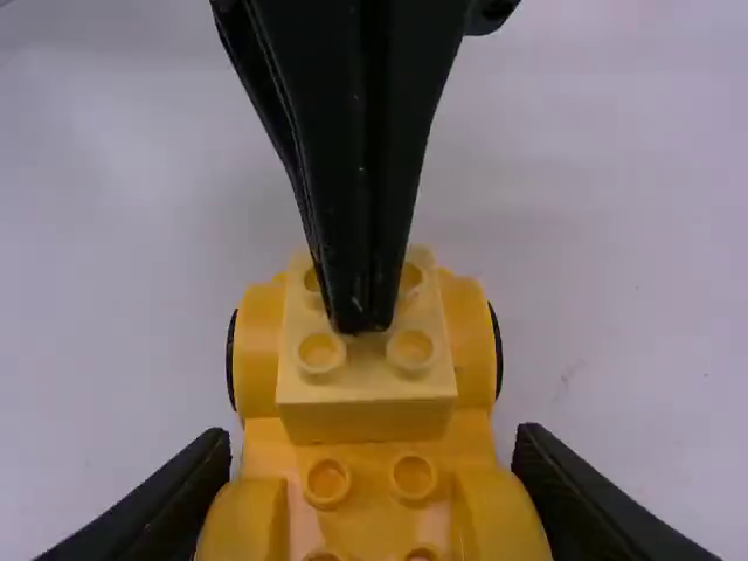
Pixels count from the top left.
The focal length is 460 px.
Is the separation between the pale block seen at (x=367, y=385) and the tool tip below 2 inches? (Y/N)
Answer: Y.
